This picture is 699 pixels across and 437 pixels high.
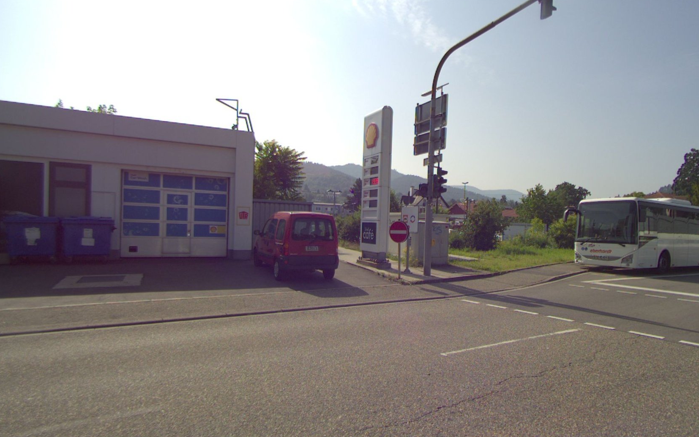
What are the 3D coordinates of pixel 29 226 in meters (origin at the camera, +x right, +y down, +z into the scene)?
(-8.66, 0.21, 11.85)

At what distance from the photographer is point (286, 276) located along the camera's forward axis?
38.0 feet

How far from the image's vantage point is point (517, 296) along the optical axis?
30.7ft

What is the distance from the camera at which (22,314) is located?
7.01m

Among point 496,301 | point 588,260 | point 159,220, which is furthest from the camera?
point 588,260

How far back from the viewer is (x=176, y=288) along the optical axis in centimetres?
944

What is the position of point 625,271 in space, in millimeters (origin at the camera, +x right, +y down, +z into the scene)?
(10660, 1988, 15436)

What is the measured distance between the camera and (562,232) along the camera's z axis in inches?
1098

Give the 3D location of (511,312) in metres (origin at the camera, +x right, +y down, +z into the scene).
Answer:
(3.04, 1.70, 7.61)

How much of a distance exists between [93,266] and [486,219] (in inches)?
750

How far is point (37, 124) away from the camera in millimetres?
12644

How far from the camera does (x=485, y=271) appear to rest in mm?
13268

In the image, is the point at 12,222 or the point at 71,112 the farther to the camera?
the point at 71,112

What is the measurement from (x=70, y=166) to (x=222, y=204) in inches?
178

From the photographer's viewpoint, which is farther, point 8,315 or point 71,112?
point 71,112

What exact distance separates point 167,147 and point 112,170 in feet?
5.75

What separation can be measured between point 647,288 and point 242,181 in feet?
42.4

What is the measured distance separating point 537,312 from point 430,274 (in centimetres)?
447

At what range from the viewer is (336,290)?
31.9 ft

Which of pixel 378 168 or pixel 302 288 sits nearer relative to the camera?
pixel 302 288

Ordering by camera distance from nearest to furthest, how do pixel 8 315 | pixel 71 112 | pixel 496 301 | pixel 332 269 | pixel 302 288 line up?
pixel 8 315 → pixel 496 301 → pixel 302 288 → pixel 332 269 → pixel 71 112

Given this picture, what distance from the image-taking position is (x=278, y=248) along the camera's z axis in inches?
434

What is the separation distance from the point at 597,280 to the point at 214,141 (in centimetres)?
1317
